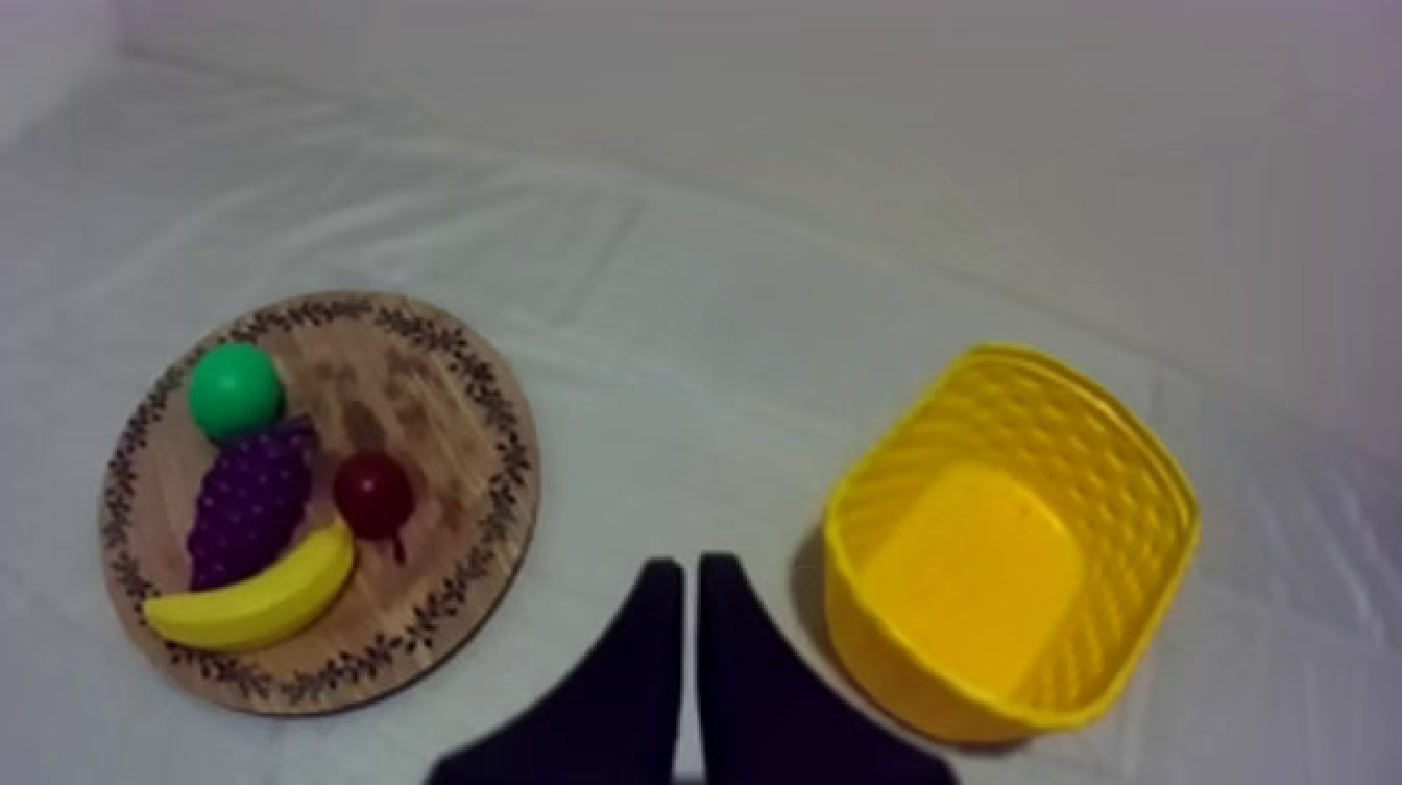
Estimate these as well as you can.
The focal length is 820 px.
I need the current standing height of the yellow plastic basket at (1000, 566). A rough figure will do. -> 10 centimeters.
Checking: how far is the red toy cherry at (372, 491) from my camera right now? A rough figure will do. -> 43 centimeters.
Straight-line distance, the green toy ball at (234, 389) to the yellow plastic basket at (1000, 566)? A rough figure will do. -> 50 centimeters.
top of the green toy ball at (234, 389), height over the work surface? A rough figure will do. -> 6 centimeters.
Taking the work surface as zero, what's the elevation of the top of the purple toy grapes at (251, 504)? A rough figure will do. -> 5 centimeters.
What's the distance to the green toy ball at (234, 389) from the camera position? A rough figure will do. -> 44 centimeters.
